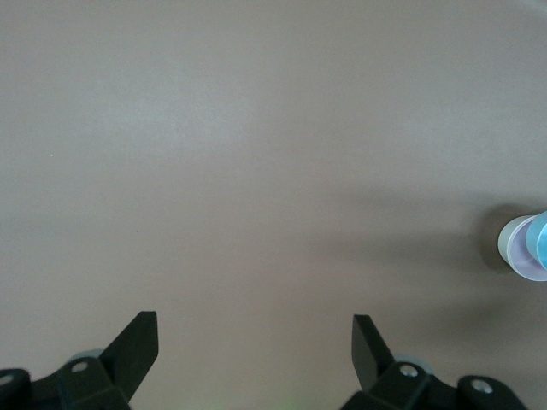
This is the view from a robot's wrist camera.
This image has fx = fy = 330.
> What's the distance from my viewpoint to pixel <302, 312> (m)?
0.641 m
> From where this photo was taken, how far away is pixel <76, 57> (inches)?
23.0 in
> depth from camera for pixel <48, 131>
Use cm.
60.3 cm
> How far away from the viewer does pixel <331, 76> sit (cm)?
58.0 cm
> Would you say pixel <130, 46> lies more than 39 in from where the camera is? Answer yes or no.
no
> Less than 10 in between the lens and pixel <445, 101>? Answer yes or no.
no
